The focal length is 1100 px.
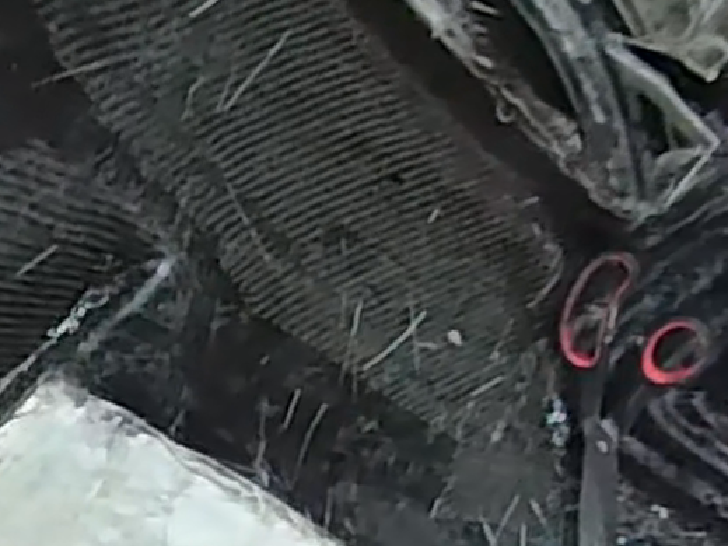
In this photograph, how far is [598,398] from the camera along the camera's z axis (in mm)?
678

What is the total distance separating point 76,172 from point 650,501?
17.85 inches

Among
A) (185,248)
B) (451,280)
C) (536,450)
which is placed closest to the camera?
(185,248)

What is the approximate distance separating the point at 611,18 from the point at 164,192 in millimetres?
394

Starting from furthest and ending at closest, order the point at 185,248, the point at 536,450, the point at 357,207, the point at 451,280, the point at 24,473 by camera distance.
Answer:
the point at 536,450
the point at 451,280
the point at 357,207
the point at 185,248
the point at 24,473

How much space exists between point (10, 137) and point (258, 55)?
0.405ft

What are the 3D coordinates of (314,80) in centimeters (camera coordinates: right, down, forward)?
(-2.4, -9.1, 51.9)

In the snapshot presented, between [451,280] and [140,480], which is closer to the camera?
[140,480]

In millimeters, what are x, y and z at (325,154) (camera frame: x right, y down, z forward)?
(-19, -58, 541)

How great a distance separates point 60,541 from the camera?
46.6 cm

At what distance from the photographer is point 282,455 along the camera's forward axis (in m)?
0.562

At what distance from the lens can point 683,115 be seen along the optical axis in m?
0.642

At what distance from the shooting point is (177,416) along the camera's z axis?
49.3 cm

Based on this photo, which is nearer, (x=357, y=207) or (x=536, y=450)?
(x=357, y=207)

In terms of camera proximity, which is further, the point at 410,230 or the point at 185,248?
the point at 410,230

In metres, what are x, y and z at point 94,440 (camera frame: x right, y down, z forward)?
(-0.113, 0.070, 0.456)

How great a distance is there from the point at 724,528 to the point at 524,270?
0.231 metres

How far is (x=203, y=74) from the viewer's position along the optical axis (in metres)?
0.479

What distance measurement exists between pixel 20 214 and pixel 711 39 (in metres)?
0.408

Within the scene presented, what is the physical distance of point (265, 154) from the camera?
0.517 meters

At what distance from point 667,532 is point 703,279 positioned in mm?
170

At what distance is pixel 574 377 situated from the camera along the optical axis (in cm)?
67.8

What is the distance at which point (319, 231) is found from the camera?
55.4 centimetres
